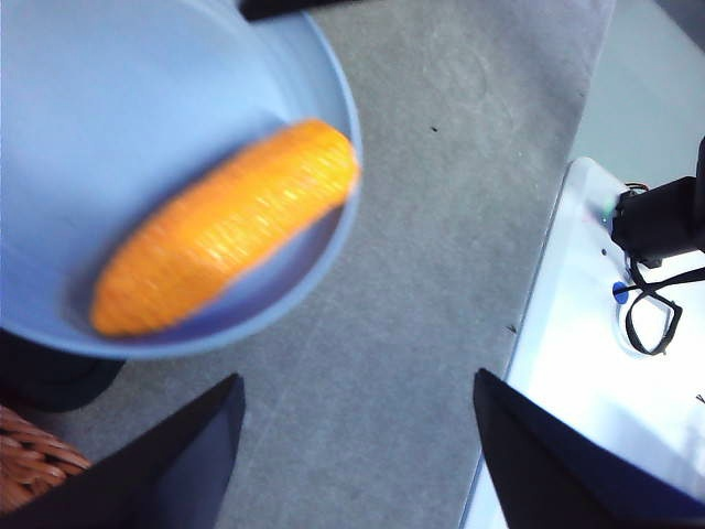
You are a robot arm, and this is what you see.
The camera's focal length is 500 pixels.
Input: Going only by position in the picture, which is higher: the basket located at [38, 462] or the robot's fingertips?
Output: The robot's fingertips.
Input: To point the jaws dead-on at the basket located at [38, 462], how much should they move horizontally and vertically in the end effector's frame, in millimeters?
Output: Left by 119 mm, down by 61 mm.
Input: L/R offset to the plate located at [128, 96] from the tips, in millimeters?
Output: Left by 113 mm.
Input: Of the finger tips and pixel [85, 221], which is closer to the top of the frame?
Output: Pixel [85, 221].
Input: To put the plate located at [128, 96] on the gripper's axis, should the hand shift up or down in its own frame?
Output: Up.
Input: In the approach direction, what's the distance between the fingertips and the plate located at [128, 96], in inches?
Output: 5.9 in.
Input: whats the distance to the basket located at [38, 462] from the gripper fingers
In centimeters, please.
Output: 14.0 cm.
